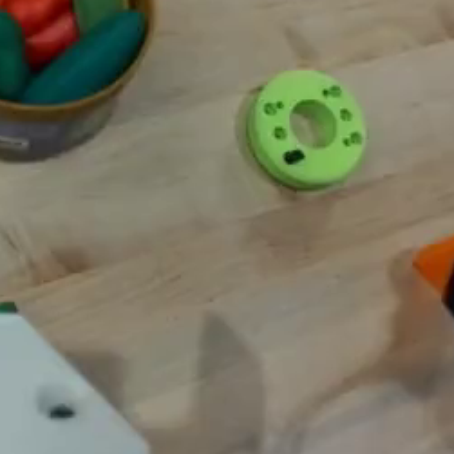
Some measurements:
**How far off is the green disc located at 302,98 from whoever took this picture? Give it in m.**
approximately 0.478 m

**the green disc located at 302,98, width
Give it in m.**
approximately 0.085 m

